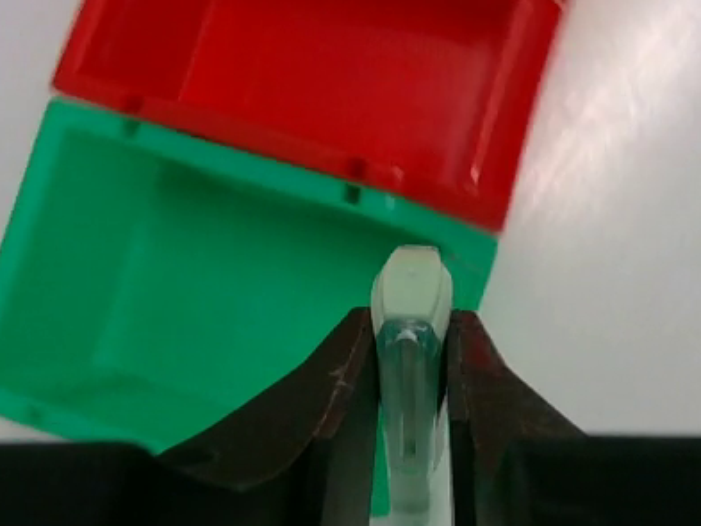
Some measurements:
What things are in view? Red bin, green bin, pale translucent object, dark gripper fingers, pale surface
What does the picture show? A dark gripper holds a pale, partly translucent object above a green bin that sits next to a red bin on a pale surface.
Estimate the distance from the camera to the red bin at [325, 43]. The camera sees the red bin at [325, 43] at a depth of 34.0 cm.
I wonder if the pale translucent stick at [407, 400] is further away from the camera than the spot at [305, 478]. yes
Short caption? Gripper holding a pale object over bins
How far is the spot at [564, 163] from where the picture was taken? The range from the camera to the spot at [564, 163] is 31.5 cm.
